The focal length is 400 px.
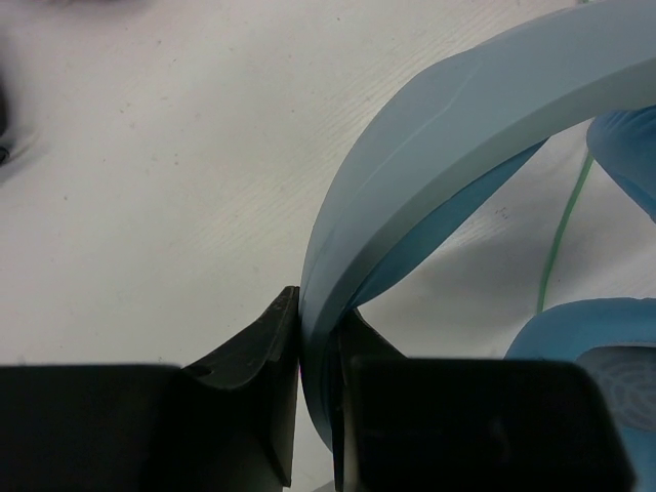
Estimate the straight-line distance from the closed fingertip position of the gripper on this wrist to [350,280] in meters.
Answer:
0.06

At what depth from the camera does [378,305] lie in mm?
312

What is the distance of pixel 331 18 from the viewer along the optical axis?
28.2 centimetres

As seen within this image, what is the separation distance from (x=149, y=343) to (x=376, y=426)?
1.157 feet

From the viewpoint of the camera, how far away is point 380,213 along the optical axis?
8.7 centimetres

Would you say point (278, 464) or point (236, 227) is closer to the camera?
point (278, 464)

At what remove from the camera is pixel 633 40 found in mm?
72

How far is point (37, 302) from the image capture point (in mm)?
343

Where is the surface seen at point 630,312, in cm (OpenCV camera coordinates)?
(13.6, 2.8, 17.9)

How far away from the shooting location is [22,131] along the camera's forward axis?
12.58 inches

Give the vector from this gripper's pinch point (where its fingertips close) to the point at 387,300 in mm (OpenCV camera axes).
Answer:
(50, 22, 162)

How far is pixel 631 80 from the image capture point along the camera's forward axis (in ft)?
0.23

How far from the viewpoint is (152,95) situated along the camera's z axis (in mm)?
304

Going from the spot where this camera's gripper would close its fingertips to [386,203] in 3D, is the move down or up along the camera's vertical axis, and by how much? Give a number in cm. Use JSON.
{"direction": "up", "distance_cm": 2.7}

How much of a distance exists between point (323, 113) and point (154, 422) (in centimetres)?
28.5

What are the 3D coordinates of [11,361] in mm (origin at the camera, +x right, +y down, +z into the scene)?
(-287, 99, 356)

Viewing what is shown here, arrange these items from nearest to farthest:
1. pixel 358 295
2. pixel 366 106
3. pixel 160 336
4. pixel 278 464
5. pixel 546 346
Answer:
pixel 278 464, pixel 358 295, pixel 546 346, pixel 366 106, pixel 160 336

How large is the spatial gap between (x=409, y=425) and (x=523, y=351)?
0.586 feet

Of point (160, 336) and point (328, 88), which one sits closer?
point (328, 88)

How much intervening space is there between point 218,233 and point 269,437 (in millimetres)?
263

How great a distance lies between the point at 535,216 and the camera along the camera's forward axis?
29.0 cm

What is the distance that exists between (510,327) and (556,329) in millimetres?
126

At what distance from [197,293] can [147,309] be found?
1.87 inches

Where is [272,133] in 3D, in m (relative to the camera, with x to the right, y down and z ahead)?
(-0.044, -0.088, 0.300)

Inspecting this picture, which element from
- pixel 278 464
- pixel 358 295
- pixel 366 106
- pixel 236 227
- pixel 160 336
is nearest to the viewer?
pixel 278 464

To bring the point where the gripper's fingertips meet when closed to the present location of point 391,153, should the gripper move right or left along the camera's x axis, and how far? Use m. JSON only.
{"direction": "right", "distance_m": 0.020}
